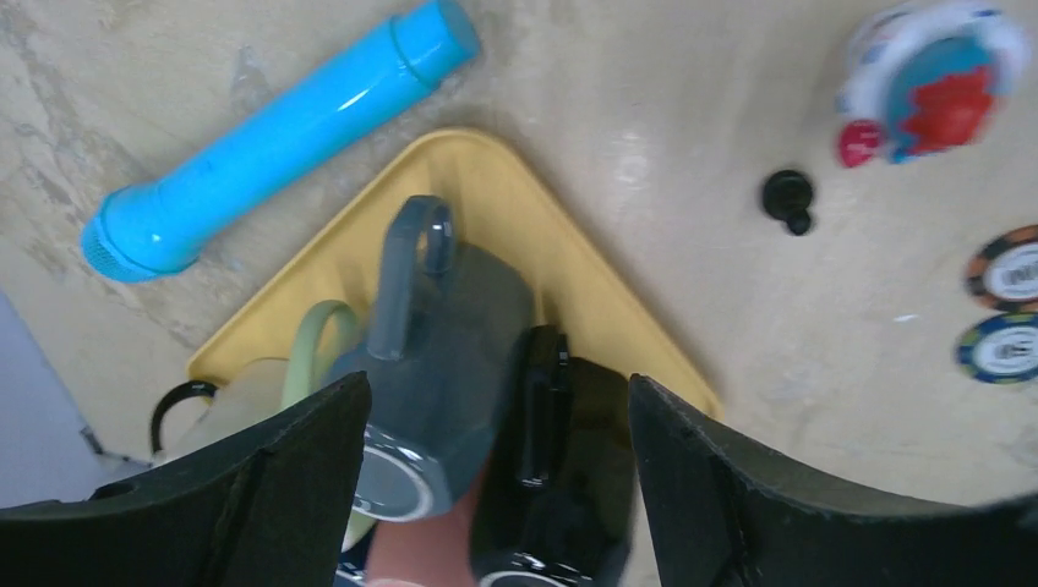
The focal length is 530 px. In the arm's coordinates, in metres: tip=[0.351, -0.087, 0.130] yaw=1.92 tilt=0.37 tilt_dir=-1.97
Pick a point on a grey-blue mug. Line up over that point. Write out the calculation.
Grey-blue mug: at (437, 354)
Going straight down, the gripper lands at: (576, 219)
Error right in the image ≈ -0.040 m
Error up in the image ≈ -0.031 m
Image right, in the arm's axes = (cos(yaw), sin(yaw)) = (cos(1.92), sin(1.92)) = (-0.342, 0.940)
Image up, in the arm's axes = (-sin(yaw), cos(yaw)) = (-0.940, -0.342)
Move = error right × image right + error up × image up = -0.040 × (-0.342, 0.940) + (-0.031) × (-0.940, -0.342) = (0.043, -0.027) m
Target = tip + move = (0.351, -0.087) + (0.043, -0.027) = (0.394, -0.114) m
Length of the move = √(0.043² + (-0.027)²) = 0.051 m
Already lined up (within 0.02 m)? 0.051 ≥ 0.02, so no
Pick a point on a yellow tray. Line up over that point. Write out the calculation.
Yellow tray: at (459, 165)
Going straight down, the gripper lands at: (576, 219)
Error right in the image ≈ -0.054 m
Error up in the image ≈ 0.020 m
Image right, in the arm's axes = (cos(yaw), sin(yaw)) = (cos(1.92), sin(1.92)) = (-0.342, 0.940)
Image up, in the arm's axes = (-sin(yaw), cos(yaw)) = (-0.940, -0.342)
Move = error right × image right + error up × image up = -0.054 × (-0.342, 0.940) + 0.020 × (-0.940, -0.342) = (0.000, -0.058) m
Target = tip + move = (0.351, -0.087) + (0.000, -0.058) = (0.351, -0.145) m
Length of the move = √(0.000² + (-0.058)²) = 0.058 m
Already lined up (within 0.02 m)? 0.058 ≥ 0.02, so no
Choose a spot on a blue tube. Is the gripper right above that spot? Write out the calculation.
Blue tube: at (157, 220)
Going straight down, the gripper lands at: (576, 219)
Error right in the image ≈ -0.194 m
Error up in the image ≈ -0.006 m
Image right, in the arm's axes = (cos(yaw), sin(yaw)) = (cos(1.92), sin(1.92)) = (-0.342, 0.940)
Image up, in the arm's axes = (-sin(yaw), cos(yaw)) = (-0.940, -0.342)
Move = error right × image right + error up × image up = -0.194 × (-0.342, 0.940) + (-0.006) × (-0.940, -0.342) = (0.072, -0.180) m
Target = tip + move = (0.351, -0.087) + (0.072, -0.180) = (0.423, -0.267) m
Length of the move = √(0.072² + (-0.180)²) = 0.194 m
Lined up (within 0.02 m)? 0.194 ≥ 0.02, so no
